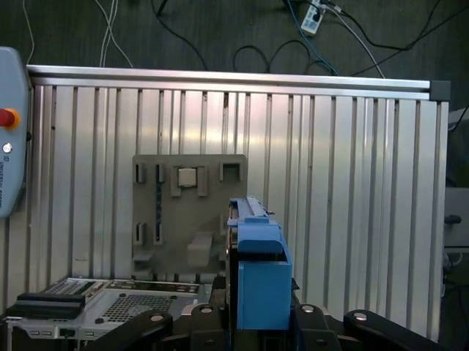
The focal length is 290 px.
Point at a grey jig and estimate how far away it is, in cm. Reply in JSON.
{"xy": [190, 220], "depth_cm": 53.0}
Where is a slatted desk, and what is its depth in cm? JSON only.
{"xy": [351, 183], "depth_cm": 54.3}
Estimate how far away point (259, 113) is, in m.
0.540
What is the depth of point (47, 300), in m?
0.398
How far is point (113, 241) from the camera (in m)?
0.539
